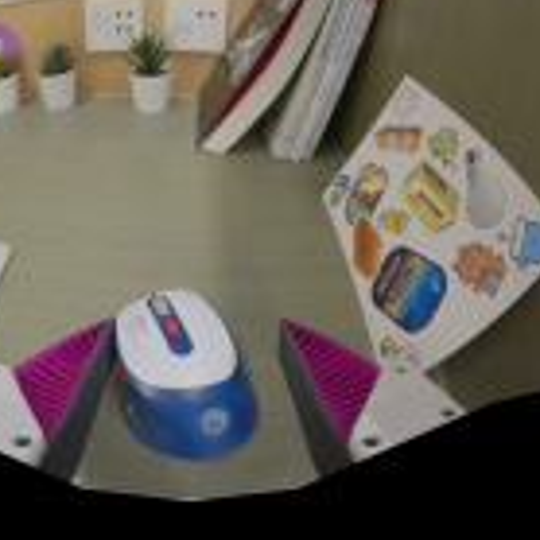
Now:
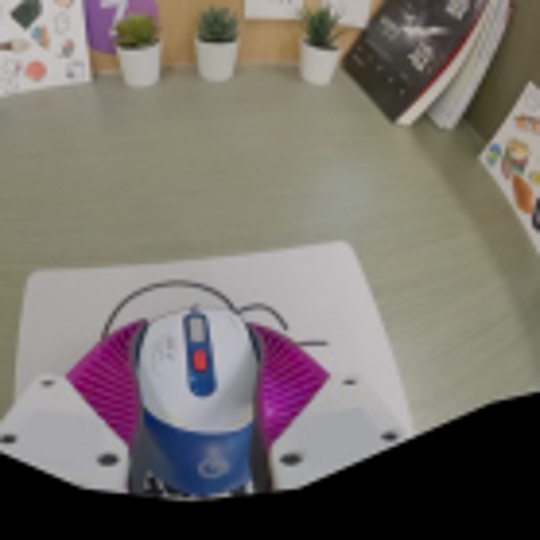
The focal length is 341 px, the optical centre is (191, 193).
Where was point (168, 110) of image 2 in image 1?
out of view
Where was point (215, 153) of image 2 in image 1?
out of view
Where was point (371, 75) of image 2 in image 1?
[206, 101]
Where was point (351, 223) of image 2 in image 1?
[35, 233]
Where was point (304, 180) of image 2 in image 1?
[32, 192]
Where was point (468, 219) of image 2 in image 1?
[212, 263]
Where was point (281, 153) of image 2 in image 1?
[38, 169]
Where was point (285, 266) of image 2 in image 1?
out of view
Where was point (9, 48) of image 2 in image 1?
out of view
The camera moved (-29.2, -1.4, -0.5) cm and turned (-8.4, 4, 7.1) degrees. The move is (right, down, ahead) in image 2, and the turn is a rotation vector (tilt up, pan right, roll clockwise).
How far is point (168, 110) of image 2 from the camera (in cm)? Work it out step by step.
Match in image 1: out of view, so can't triangulate
Depth by eye ~ 39.7 cm
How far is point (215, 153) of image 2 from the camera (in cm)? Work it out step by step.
Match in image 1: out of view, so can't triangulate
Depth by eye ~ 33.9 cm
